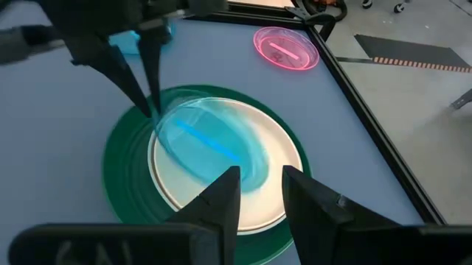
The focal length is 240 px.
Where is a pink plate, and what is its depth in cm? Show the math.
Pixel: (284, 47)
Endpoints: (255, 33), (316, 63)
Size in pixels = √((316 - 255)² + (63 - 33)²) = 68 px
True size ≈ 16.0 cm
Depth = focal length · true size / size in pixels = 240 · 16.0 / 68 = 56.5 cm
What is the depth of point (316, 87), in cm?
49.9
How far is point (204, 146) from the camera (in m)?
0.30
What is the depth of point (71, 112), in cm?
33.6
